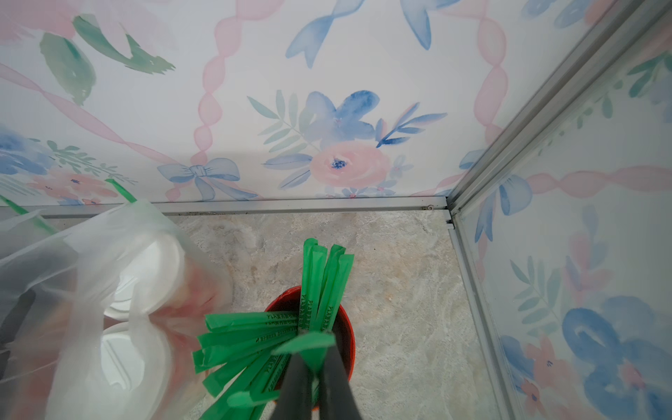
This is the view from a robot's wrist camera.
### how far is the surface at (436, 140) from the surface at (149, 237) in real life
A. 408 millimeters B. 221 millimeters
A. 408 millimeters

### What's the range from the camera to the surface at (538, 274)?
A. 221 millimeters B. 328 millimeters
B. 328 millimeters

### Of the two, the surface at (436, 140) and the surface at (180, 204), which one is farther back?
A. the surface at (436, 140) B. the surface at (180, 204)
B. the surface at (180, 204)

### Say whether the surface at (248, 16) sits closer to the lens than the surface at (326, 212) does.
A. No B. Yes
B. Yes

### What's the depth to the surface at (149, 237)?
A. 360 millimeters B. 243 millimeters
B. 243 millimeters

